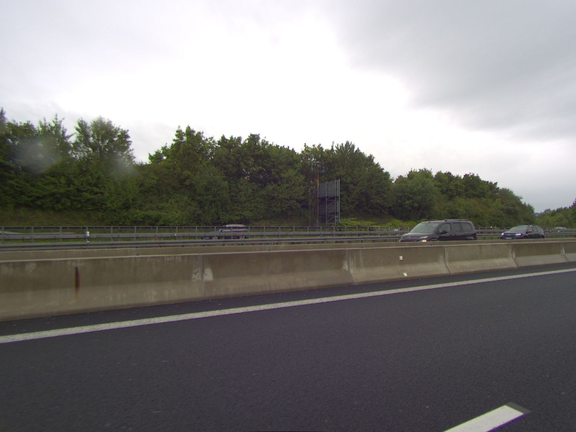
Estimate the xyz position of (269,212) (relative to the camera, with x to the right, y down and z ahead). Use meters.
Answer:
(-2.65, -0.54, 50.02)

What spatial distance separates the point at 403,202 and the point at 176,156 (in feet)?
125

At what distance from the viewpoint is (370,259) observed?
8760mm

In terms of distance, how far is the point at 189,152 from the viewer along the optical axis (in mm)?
48950

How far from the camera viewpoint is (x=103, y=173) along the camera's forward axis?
40.5 meters

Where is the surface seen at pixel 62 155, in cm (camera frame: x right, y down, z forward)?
(-2440, -631, 3846)

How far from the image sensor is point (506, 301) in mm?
6589

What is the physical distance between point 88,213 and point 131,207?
449 centimetres

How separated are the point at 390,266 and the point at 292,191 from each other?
136 ft

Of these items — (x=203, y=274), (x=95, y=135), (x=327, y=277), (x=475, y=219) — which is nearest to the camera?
(x=203, y=274)

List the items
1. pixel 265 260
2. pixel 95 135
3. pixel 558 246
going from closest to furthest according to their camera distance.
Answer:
pixel 265 260
pixel 558 246
pixel 95 135

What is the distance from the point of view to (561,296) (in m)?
7.05

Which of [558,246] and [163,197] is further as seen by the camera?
[163,197]

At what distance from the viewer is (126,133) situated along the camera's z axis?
44.5 meters

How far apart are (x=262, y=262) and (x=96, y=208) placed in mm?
38246

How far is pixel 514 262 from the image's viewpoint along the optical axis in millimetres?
11737

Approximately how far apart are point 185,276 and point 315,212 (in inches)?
1831

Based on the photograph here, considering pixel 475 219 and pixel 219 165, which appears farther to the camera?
pixel 475 219

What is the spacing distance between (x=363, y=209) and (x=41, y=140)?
47.4m

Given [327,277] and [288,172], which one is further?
[288,172]

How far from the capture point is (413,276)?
359 inches

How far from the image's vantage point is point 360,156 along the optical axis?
63.1 metres

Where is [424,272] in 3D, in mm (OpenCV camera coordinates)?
(3635, 1444, 9428)
